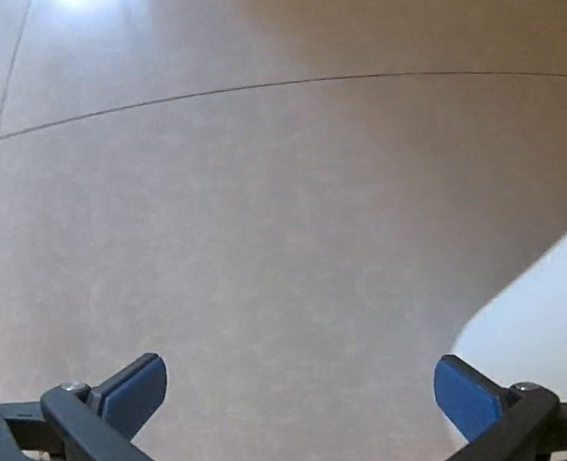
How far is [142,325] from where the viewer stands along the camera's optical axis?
0.44 meters

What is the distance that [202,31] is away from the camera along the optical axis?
24.11 inches

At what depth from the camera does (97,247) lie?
47.1cm

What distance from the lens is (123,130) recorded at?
53.5 centimetres

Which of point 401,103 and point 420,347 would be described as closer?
point 420,347

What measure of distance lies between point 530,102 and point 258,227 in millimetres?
452

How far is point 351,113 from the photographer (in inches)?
22.02

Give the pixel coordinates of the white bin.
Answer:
(551,305)

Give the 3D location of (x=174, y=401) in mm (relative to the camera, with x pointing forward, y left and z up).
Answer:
(411, 106, -163)

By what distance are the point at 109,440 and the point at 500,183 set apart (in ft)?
1.83

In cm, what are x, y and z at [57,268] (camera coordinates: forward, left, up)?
(45.8, 24.9, -3.8)

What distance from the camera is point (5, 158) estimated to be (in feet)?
1.68

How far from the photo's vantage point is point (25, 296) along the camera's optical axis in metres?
0.44

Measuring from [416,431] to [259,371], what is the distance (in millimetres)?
168

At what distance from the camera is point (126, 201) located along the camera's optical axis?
49.5 centimetres

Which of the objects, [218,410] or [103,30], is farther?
[103,30]

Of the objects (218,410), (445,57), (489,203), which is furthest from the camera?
(445,57)

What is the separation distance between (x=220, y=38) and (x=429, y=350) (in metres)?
0.49
